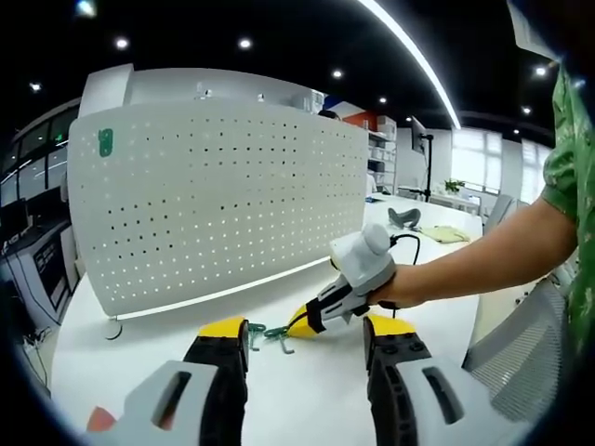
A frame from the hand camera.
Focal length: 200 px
(1) How far from point (360,178) is point (446,239) in mm?
Solution: Roughly 501 millimeters
(2) Is the separation between point (318,365) and the camera under 370 millimeters? Write 1 for yes and 0 for no.
Solution: 1
(3) I'd like to know which is nearer the camera: point (446,239) or point (175,88).
Solution: Point (446,239)
(4) Determine whether point (168,237) is positioned at a distance of less than 500 millimeters from the camera. Write 1 for yes and 0 for no.
Solution: 1
(5) Estimate the camera's range to point (360,178). Measure in mm.
Solution: Roughly 542 millimeters
(6) Distance of point (175,88) relative to point (292,273) in mm?
Solution: Roughly 2925 millimeters
(7) Give me the range from the camera to point (446,160). Measure in mm.
Solution: Roughly 4304 millimeters
(8) How much distance separates the camera from point (292,273) in mm?
Solution: Roughly 463 millimeters
